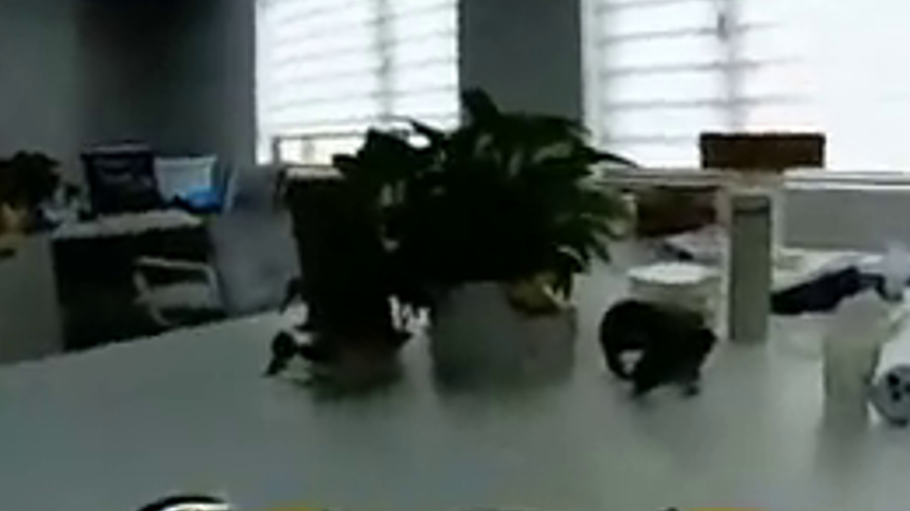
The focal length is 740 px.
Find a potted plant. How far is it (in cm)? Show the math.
Location: (495, 208)
Edges: (460, 124), (568, 367)
Apparent size = √((568 − 460)² + (367 − 124)²) = 266 px
True size ≈ 34.2 cm
Depth = focal length × true size / apparent size = 740 × 34.2 / 266 = 95.1 cm
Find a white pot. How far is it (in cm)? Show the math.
Location: (488, 341)
Edges: (428, 334), (572, 334)
Apparent size = 572 − 428 = 144 px
True size ≈ 18.7 cm
Depth = focal length × true size / apparent size = 740 × 18.7 / 144 = 96.1 cm
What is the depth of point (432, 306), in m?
0.942
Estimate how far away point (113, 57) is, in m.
4.692
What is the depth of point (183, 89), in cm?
477.2
